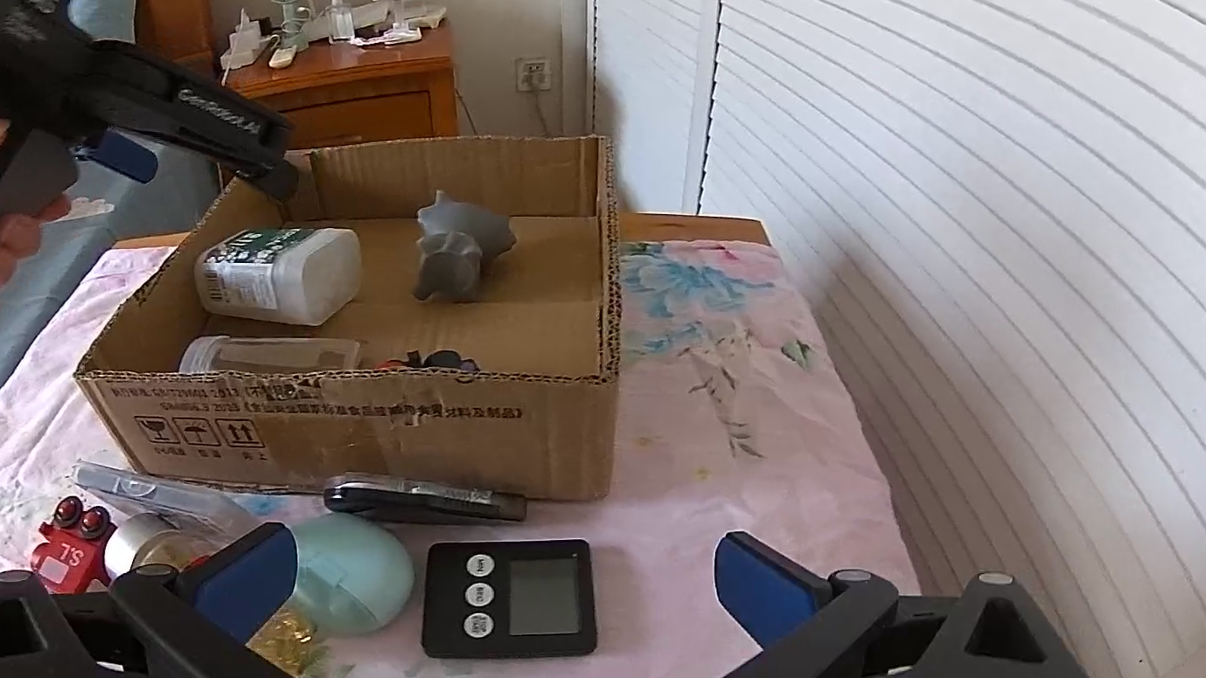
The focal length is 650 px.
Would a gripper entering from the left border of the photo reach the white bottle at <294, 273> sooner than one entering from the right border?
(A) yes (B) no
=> A
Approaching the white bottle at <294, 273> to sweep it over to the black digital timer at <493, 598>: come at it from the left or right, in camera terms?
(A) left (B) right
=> A
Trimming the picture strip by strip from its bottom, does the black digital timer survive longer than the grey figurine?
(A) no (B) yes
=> A
